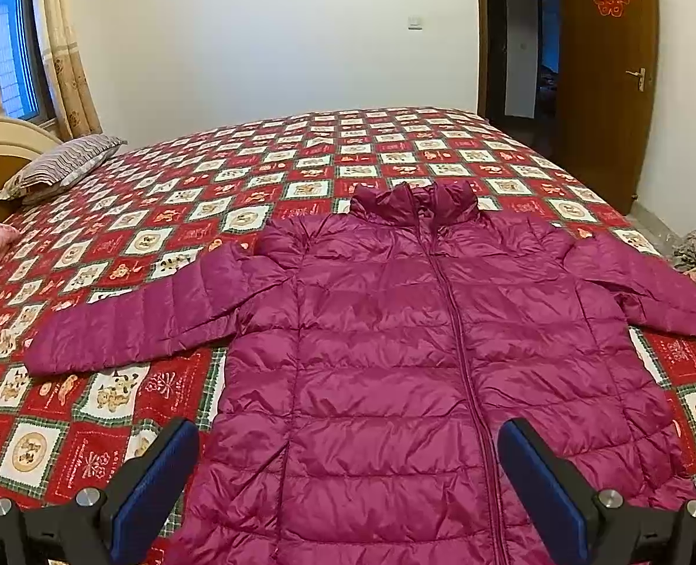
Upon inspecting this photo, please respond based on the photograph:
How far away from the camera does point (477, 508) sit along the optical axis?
7.48 inches

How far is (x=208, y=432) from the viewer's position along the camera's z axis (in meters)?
0.262

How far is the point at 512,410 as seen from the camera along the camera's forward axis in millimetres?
247

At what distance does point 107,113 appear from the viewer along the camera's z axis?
155.6cm

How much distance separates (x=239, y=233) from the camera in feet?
1.737

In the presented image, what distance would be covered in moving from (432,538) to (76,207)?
1.096 m

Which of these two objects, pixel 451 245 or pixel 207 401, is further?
pixel 451 245

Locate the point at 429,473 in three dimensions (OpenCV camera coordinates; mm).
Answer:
(56, 127, 215)

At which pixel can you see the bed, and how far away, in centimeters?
[108,240], 57.3 centimeters

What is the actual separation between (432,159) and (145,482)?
79.2 cm

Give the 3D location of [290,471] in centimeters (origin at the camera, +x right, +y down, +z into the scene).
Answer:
(-4.0, 12.9, 22.3)

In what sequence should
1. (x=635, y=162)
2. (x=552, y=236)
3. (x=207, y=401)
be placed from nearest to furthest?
(x=207, y=401), (x=552, y=236), (x=635, y=162)

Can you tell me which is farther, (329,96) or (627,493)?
(329,96)

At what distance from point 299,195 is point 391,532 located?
539 millimetres

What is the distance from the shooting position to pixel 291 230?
1.500ft

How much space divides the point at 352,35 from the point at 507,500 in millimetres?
2176

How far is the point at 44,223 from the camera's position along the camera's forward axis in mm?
758

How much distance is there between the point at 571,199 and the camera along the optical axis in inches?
22.81
